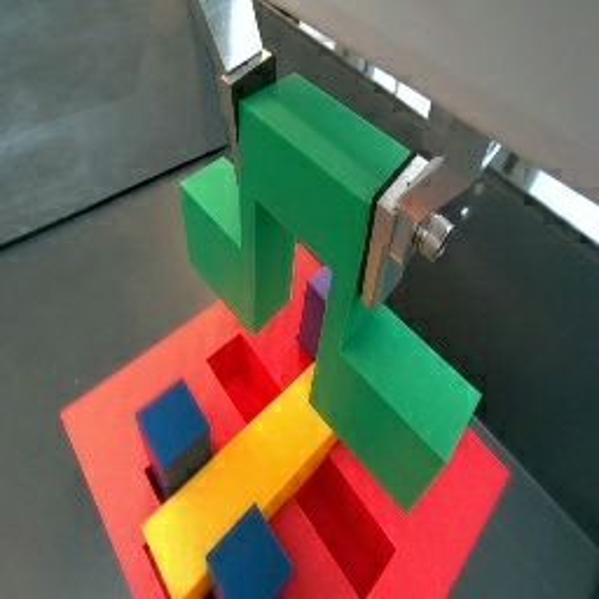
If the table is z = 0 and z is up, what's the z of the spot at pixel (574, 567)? 0.0 cm
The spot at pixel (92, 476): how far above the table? 5.4 cm
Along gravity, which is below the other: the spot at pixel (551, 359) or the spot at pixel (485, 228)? The spot at pixel (551, 359)
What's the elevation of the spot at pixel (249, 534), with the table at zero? 10.9 cm
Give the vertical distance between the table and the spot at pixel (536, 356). 7.0 cm
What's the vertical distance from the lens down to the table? 29.6 cm
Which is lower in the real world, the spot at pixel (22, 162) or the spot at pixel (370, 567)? The spot at pixel (370, 567)
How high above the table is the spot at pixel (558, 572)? 0.0 cm
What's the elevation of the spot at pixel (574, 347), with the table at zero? 9.3 cm
